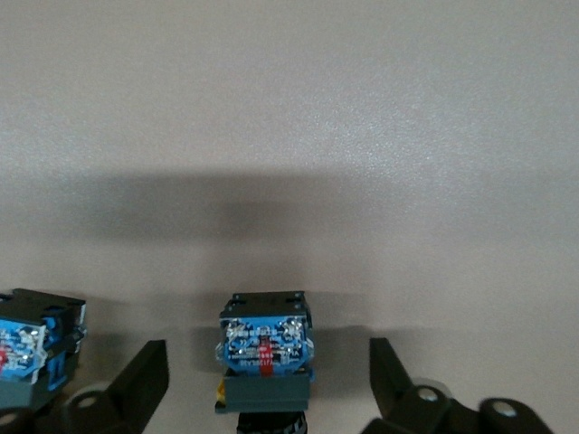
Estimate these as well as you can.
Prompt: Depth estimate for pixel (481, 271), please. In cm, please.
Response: 15.6

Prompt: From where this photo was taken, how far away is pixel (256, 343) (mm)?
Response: 136

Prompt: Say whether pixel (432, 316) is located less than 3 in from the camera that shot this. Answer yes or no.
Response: no

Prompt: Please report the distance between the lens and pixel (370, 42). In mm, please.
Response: 145

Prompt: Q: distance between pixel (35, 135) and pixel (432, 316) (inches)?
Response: 7.6

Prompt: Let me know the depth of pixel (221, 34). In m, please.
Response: 0.145

